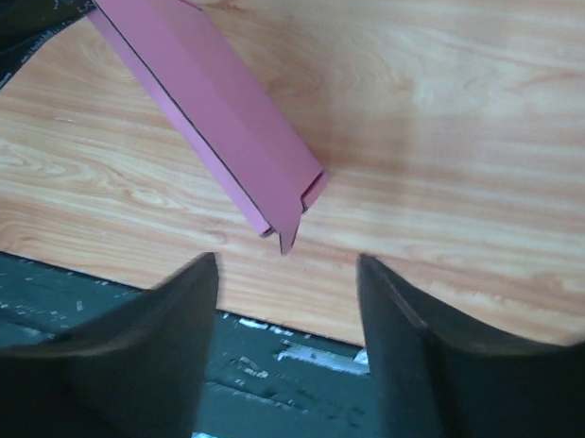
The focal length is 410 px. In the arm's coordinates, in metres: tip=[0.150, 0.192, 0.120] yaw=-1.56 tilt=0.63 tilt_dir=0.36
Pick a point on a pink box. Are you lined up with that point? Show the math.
Pink box: at (266, 196)
Spot straight below the gripper: (326, 195)
Offset right in the picture ≈ -0.012 m
Offset up in the picture ≈ 0.018 m
Picture right, in the arm's axes = (cos(yaw), sin(yaw)) = (cos(-1.56), sin(-1.56)) = (0.011, -1.000)
Picture up, in the arm's axes = (-sin(yaw), cos(yaw)) = (1.000, 0.011)
Move = offset right × picture right + offset up × picture up = -0.012 × (0.011, -1.000) + 0.018 × (1.000, 0.011) = (0.018, 0.012) m
Target = tip + move = (0.150, 0.192) + (0.018, 0.012) = (0.168, 0.204) m
Length of the move = √(0.018² + 0.012²) = 0.022 m
Lined up (within 0.02 m)? 0.022 ≥ 0.02, so no
